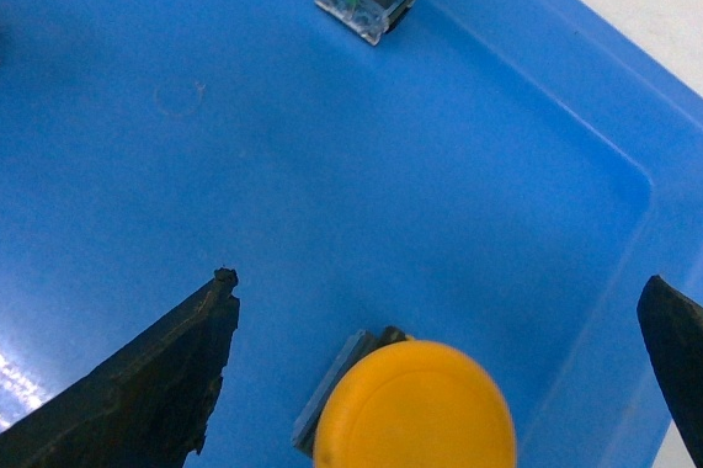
Fingertips to the yellow button, what's the distance? I need it in millimeters. Format: JSON Answer: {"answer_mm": 22}
